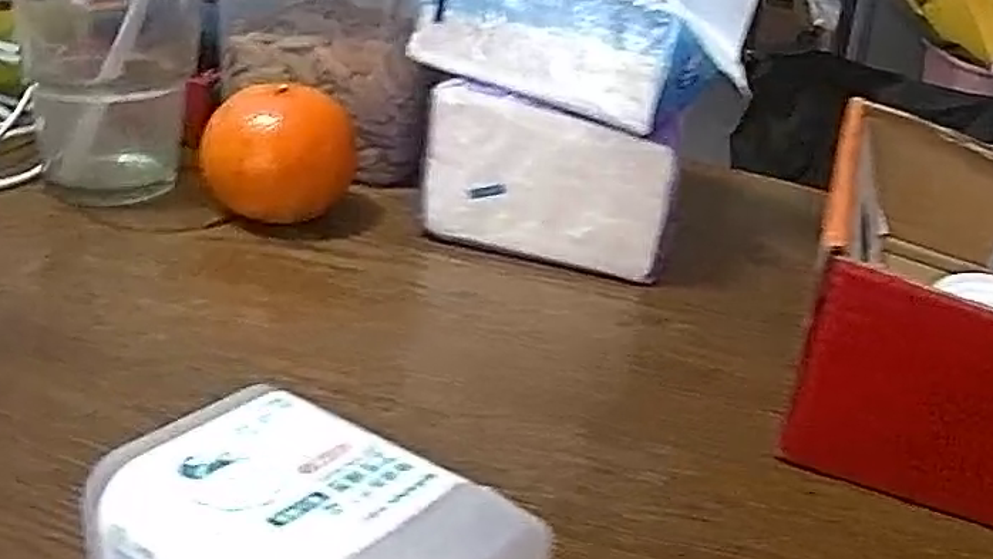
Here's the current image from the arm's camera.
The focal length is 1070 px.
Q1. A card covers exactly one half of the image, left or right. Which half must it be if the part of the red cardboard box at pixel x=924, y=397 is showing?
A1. left

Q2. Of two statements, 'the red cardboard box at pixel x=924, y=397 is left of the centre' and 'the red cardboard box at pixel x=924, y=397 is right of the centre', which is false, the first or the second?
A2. the first

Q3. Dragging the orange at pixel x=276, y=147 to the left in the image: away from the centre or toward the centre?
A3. away from the centre

